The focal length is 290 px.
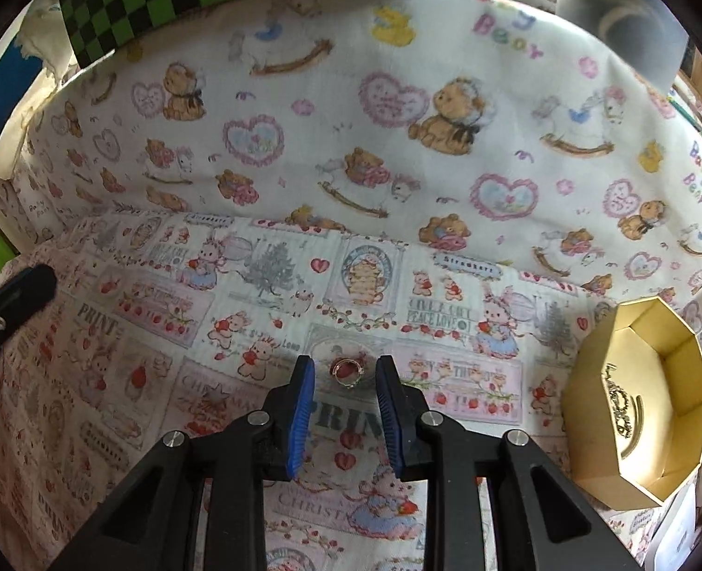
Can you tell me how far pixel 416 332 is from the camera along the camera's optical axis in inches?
5.46

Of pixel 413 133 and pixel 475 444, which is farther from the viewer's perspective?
pixel 413 133

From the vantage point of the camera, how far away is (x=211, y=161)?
14.4 cm

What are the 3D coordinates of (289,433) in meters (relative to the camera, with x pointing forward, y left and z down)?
(0.072, 0.017, 0.042)

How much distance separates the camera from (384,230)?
0.543ft

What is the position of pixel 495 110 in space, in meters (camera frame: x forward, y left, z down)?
(0.090, -0.059, -0.071)

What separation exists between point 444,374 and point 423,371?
0.035 ft

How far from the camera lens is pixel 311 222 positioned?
172 mm

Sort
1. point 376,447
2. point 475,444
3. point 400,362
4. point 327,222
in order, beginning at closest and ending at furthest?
1. point 475,444
2. point 376,447
3. point 400,362
4. point 327,222

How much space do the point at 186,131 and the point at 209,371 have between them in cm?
13.3

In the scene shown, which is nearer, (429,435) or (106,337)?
(429,435)

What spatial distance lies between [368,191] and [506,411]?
13.4cm

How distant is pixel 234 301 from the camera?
0.147 metres

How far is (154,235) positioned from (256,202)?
8.8cm

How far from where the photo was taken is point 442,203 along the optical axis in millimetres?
139

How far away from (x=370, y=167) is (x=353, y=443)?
0.129 meters

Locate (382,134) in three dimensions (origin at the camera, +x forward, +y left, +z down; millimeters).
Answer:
(114, -14, -67)

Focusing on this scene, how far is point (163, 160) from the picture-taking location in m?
0.144

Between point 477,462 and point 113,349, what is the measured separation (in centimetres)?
19.0

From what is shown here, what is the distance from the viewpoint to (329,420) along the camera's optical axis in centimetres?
11.7

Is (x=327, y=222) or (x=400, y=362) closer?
(x=400, y=362)

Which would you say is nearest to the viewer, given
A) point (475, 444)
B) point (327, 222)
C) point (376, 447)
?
point (475, 444)

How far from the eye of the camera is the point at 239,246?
0.549 ft
